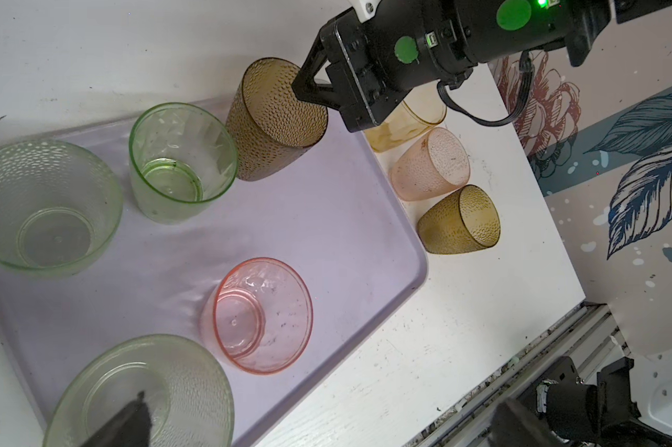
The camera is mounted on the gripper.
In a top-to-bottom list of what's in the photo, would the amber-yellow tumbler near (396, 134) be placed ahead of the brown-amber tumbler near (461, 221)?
yes

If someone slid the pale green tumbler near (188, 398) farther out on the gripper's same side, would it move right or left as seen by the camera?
left

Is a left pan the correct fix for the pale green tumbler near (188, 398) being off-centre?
yes

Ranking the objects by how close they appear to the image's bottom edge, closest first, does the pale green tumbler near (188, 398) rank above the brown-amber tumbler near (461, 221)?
yes

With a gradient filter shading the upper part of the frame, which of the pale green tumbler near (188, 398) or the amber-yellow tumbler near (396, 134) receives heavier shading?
the amber-yellow tumbler

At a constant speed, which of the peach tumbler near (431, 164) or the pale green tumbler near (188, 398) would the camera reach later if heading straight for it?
the peach tumbler

